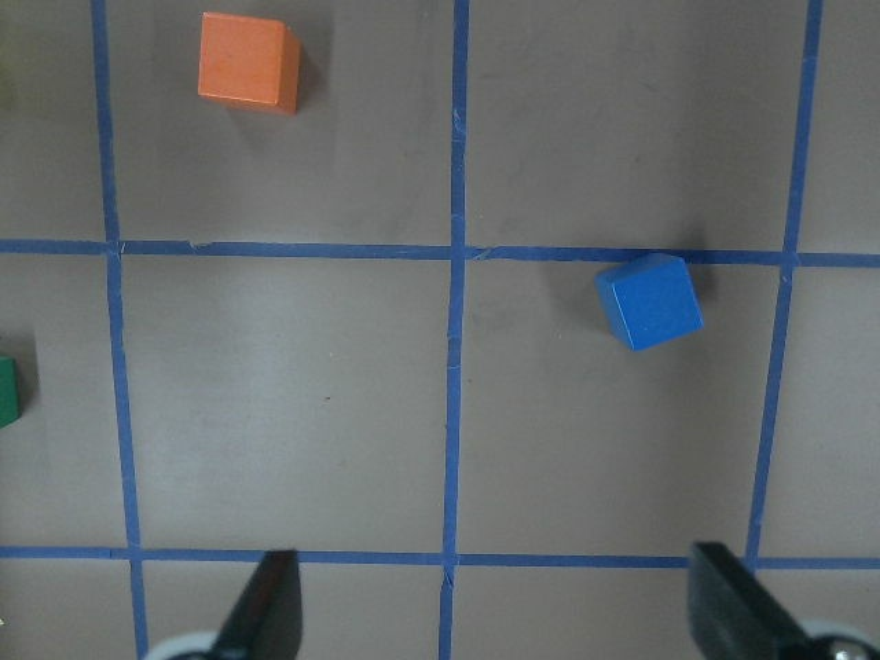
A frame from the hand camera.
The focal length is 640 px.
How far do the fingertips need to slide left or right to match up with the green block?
Left by 33 centimetres.
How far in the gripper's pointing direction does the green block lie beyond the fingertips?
Approximately 30 centimetres.
